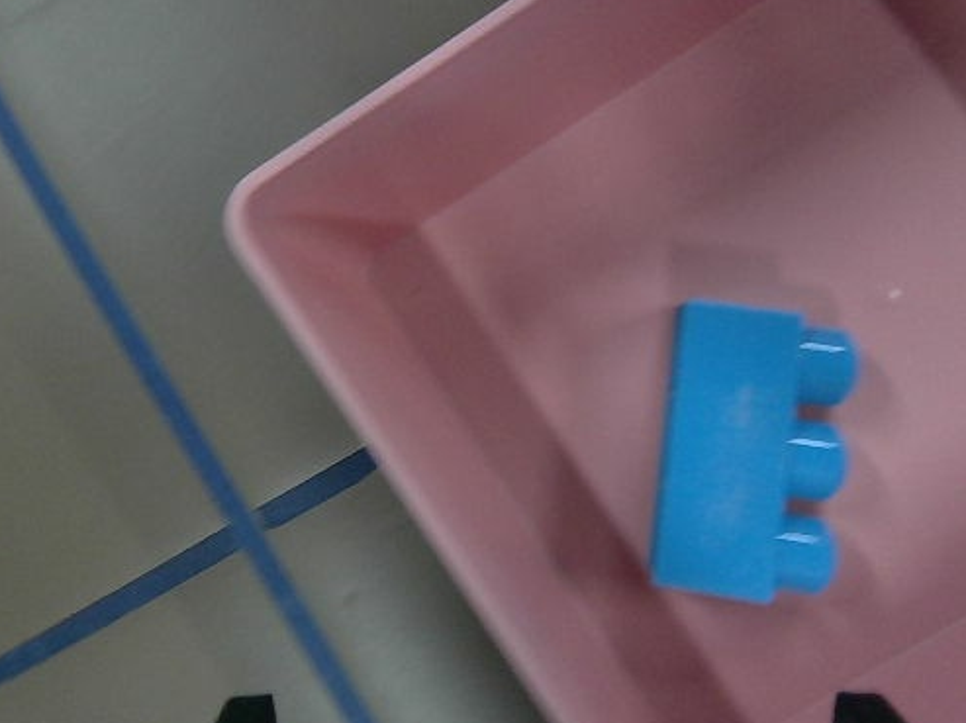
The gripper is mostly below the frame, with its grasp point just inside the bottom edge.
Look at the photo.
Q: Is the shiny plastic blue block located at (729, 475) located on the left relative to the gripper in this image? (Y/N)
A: N
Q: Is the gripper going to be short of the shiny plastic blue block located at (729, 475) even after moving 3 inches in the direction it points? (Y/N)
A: Y
